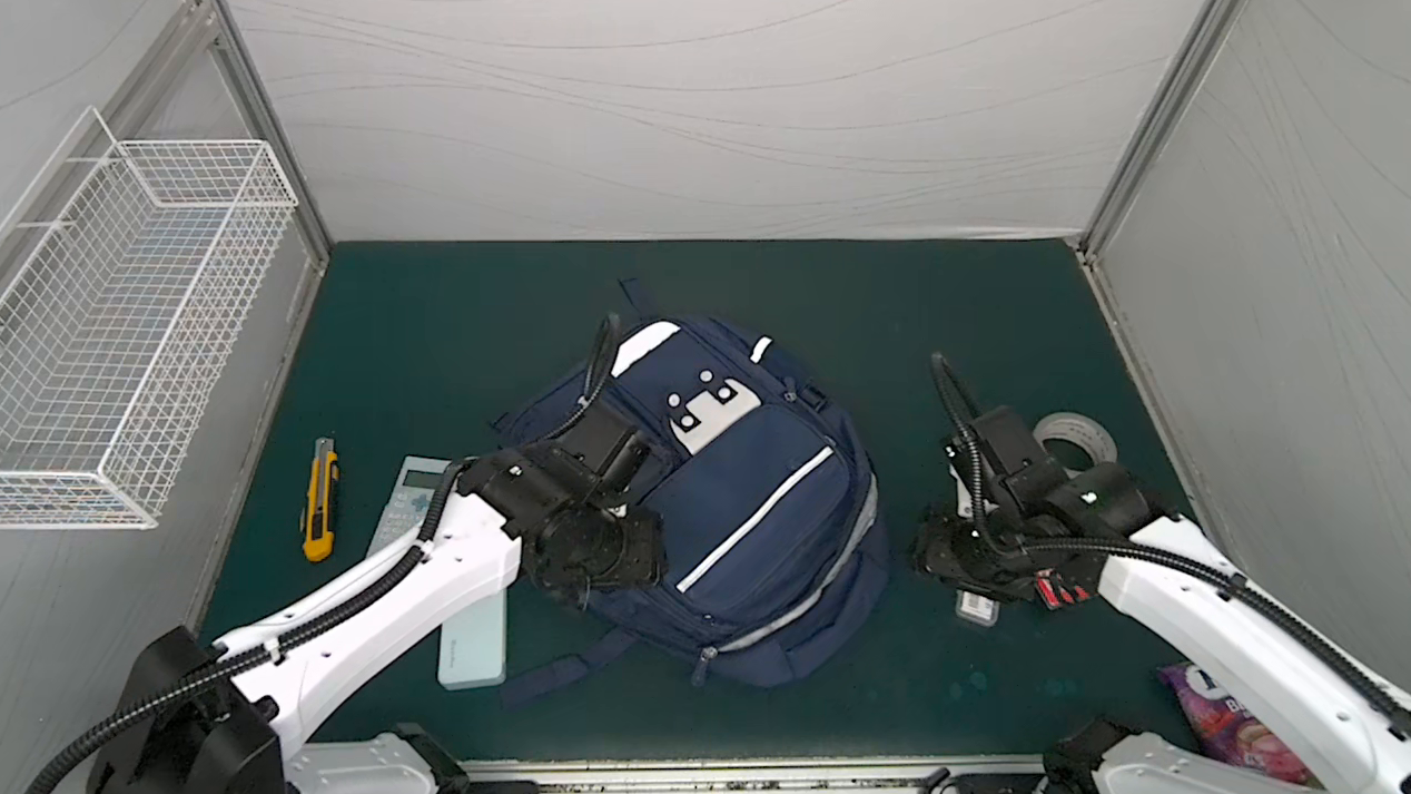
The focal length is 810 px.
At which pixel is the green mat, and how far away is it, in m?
(368, 307), 1.202 m
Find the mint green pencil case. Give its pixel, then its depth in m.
(474, 643), 0.839 m
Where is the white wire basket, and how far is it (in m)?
(149, 260), 0.780 m
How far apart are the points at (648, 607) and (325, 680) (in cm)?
46.3
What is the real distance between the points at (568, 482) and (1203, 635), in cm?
43.2
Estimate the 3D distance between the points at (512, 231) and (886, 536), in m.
0.72
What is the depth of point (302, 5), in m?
0.97
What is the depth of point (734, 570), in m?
0.85
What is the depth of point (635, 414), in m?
0.98
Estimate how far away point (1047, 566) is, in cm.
57.4
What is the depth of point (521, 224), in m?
1.25
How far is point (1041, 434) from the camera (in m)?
0.99
